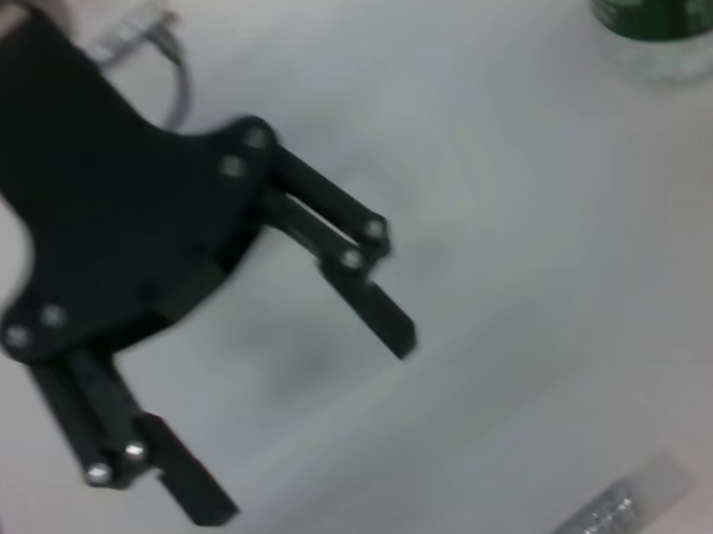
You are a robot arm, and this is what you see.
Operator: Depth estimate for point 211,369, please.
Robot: Approx. 36.0 cm.
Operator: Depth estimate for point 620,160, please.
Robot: Approx. 32.8 cm.
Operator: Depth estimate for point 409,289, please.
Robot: Approx. 34.0 cm.
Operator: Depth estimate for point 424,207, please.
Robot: Approx. 35.2 cm.
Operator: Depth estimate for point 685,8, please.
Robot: Approx. 29.4 cm.
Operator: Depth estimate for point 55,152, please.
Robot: Approx. 23.6 cm.
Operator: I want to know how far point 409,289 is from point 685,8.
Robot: Approx. 13.6 cm.
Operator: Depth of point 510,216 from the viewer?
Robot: Approx. 33.6 cm.
